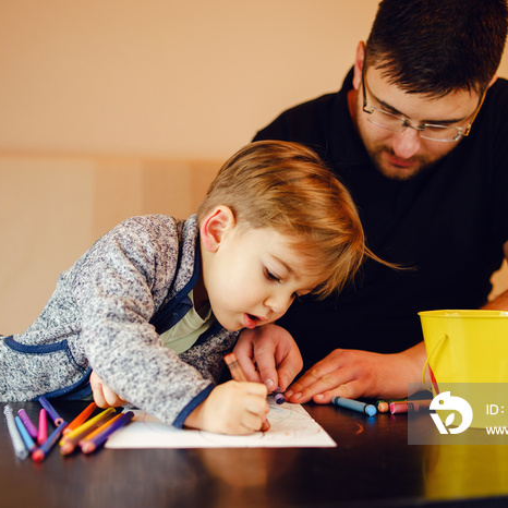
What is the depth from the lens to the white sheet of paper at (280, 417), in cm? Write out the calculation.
Edge pixels: (105, 443), (335, 441)
Actual size across the view ≈ 24.6 cm
Size in pixels = √((335 − 105)² + (443 − 441)²) = 230 px
Focal length ≈ 590 px
Depth = focal length × actual size / size in pixels = 590 × 24.6 / 230 = 63.1 cm
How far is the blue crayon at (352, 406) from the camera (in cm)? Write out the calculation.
Edge pixels: (331, 400), (377, 412)
Actual size across the view ≈ 6.2 cm
Size in pixels = √((377 − 331)² + (412 − 400)²) = 48 px
Depth = focal length × actual size / size in pixels = 590 × 6.2 / 48 = 76.2 cm
